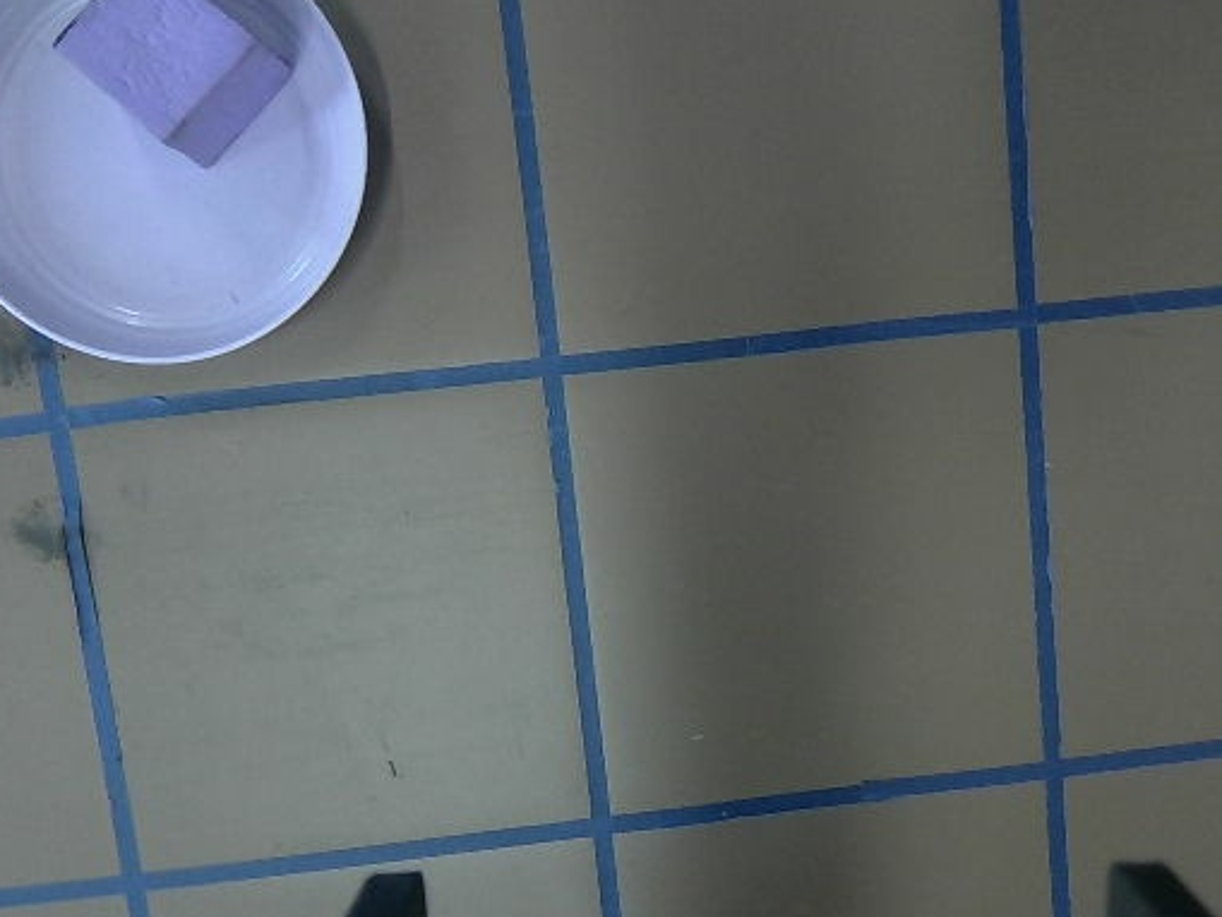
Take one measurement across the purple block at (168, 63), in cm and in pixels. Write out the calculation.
True size ~ 5.8 cm
Edge pixels: (128, 109), (219, 7)
Apparent size = sqrt((219 - 128)**2 + (109 - 7)**2) = 137 px
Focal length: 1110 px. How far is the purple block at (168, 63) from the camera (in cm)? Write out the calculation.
Depth = focal length * true size / apparent size = 1110 * 5.8 / 137 = 47.0 cm
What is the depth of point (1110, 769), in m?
0.59
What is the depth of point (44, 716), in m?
0.55
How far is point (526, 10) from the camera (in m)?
0.53
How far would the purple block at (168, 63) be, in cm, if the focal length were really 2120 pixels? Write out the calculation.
Depth = focal length * true size / apparent size = 2120 * 5.8 / 137 = 89.8 cm
